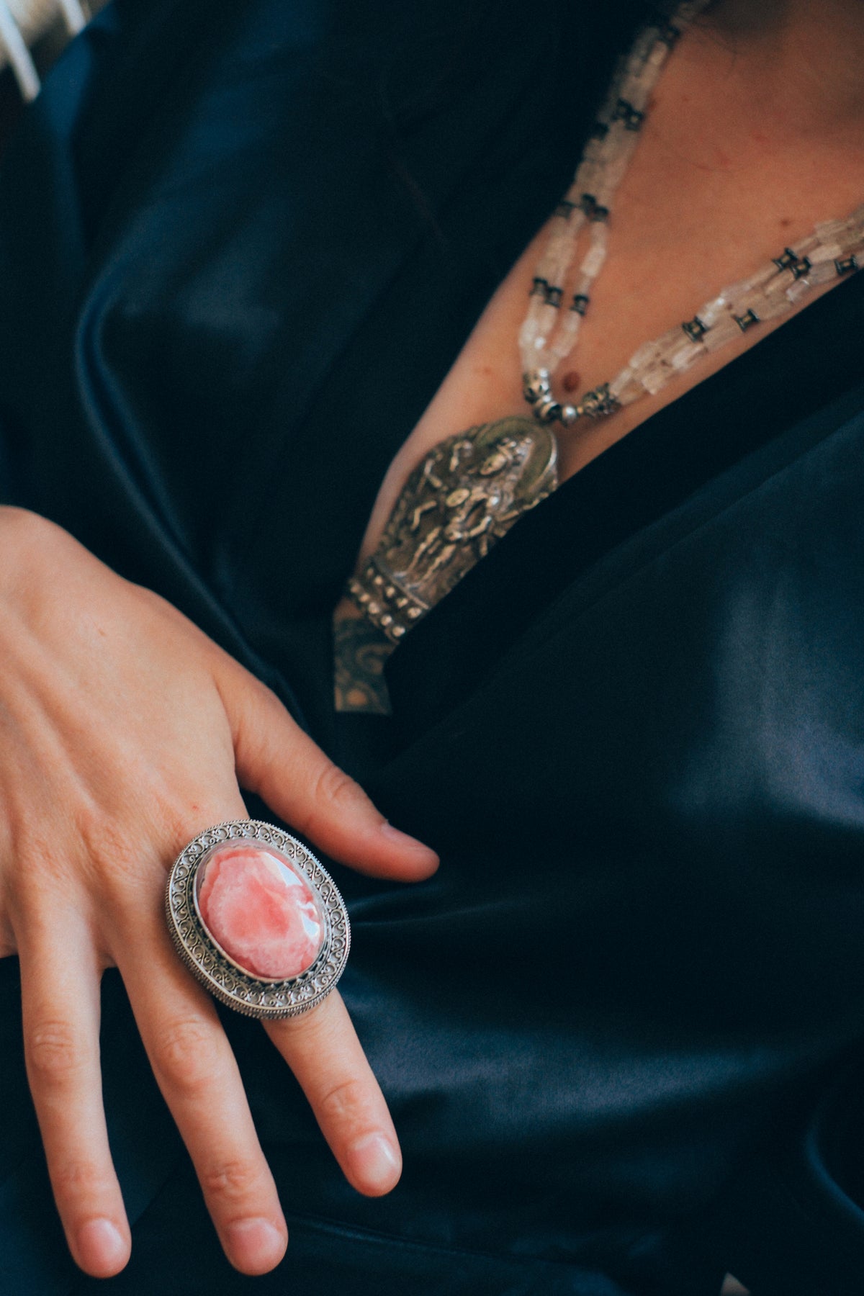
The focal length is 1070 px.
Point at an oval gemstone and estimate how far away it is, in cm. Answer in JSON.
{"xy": [259, 910], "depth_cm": 20.6}
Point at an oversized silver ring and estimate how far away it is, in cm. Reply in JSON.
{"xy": [258, 918], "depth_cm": 20.5}
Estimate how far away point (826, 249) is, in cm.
28.5
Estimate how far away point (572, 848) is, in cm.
22.5
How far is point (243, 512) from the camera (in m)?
0.288
